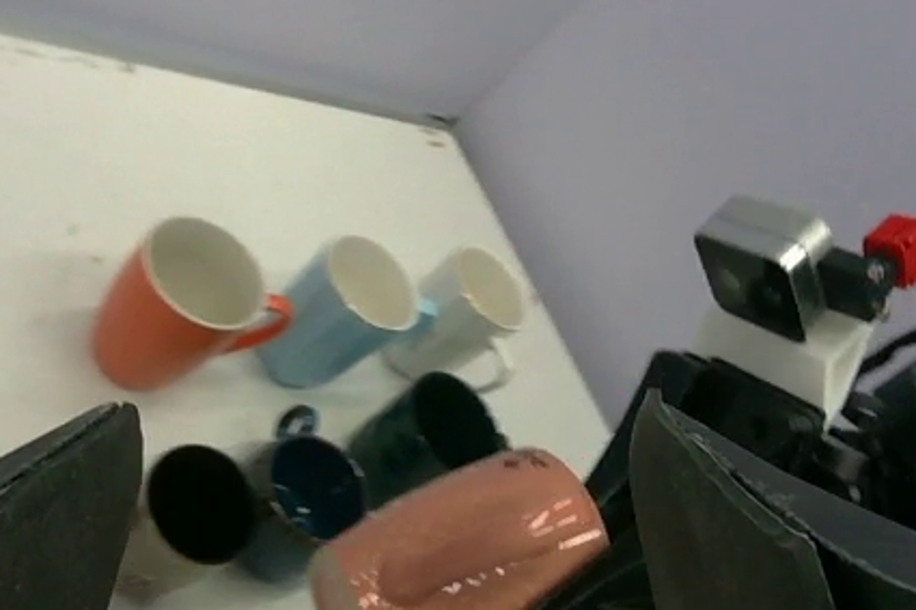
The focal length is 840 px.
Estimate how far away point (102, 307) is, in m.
0.53
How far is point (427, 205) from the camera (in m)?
0.92
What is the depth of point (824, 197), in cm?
82.5
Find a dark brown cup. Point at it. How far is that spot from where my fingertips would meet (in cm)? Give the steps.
Where the fingertips would meet: at (376, 449), depth ≈ 14.8 cm
Dark brown cup: at (195, 509), depth ≈ 47.1 cm
Forward = object depth - fingertip depth = 47.1 - 14.8 = 32.3 cm
Right of the fingertips ≈ -12.0 cm
Down from the fingertips ≈ 8.7 cm
Straight-line distance = sqrt(forward^2 + right^2 + down^2) = sqrt(32.3^2 + (-12.0)^2 + 8.7^2) = 35.5 cm
